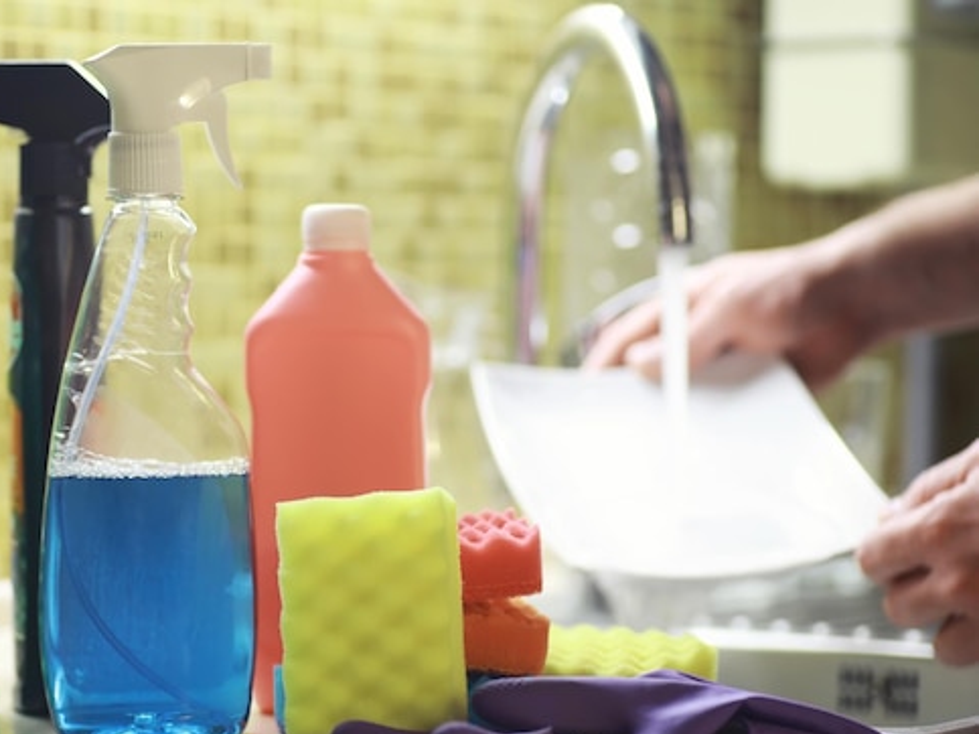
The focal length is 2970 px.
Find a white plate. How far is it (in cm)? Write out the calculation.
Position in the image: (667, 479)
Edge pixels: (485, 430), (882, 503)
Size in the image = √((882 − 485)² + (503 − 430)²) = 404 px
Actual size ≈ 20.9 cm
Depth = focal length × actual size / size in the image = 2970 × 20.9 / 404 = 153.6 cm
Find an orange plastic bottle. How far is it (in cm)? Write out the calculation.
Position in the image: (331, 392)
Edge pixels: (266, 712), (363, 209)
Size in the image = √((363 − 266)² + (712 − 209)²) = 512 px
Actual size ≈ 21.5 cm
Depth = focal length × actual size / size in the image = 2970 × 21.5 / 512 = 124.7 cm
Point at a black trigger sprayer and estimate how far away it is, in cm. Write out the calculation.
Position in the image: (41, 274)
Edge pixels: (35, 61), (35, 712)
Size in the image = 712 − 61 = 651 px
Actual size ≈ 27.2 cm
Depth = focal length × actual size / size in the image = 2970 × 27.2 / 651 = 124.1 cm
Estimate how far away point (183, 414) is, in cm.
117.6
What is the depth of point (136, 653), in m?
1.160
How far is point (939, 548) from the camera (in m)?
1.311
